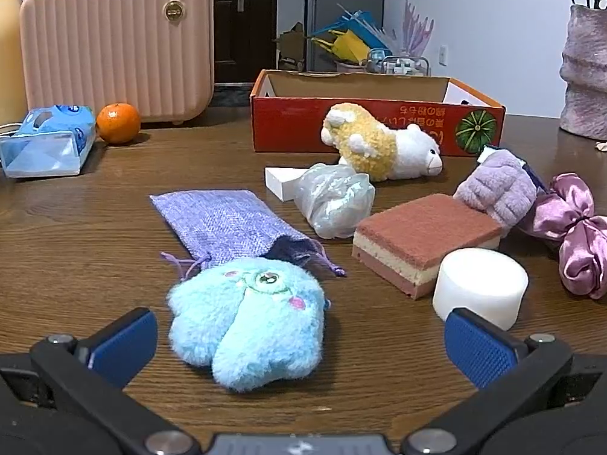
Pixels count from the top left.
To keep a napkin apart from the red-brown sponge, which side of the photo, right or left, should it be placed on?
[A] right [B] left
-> [B]
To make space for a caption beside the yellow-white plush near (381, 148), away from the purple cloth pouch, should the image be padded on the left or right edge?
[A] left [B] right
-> [B]
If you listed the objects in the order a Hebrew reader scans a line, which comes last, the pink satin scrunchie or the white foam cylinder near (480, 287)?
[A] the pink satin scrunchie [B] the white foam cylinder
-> [B]
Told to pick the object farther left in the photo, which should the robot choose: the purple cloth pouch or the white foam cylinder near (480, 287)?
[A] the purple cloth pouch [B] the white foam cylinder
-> [A]
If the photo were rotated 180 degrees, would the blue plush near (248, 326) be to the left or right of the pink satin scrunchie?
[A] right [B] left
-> [A]
